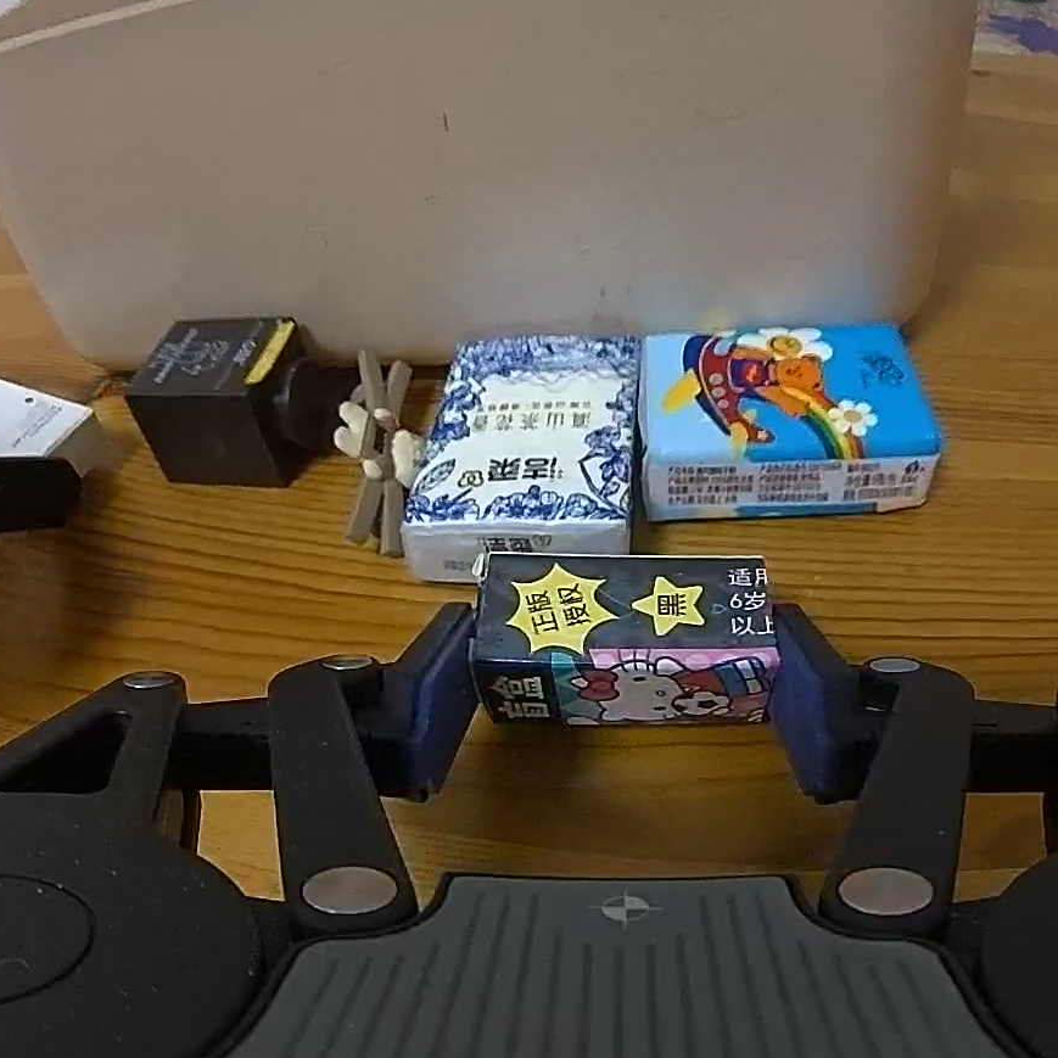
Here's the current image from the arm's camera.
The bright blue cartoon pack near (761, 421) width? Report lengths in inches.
2.6 inches or so.

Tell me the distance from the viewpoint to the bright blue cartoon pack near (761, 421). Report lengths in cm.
Looks like 19.5 centimeters.

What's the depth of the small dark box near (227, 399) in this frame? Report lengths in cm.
The small dark box near (227, 399) sits about 20.5 centimeters away.

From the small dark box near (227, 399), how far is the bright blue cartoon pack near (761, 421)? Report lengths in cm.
12.6 centimeters

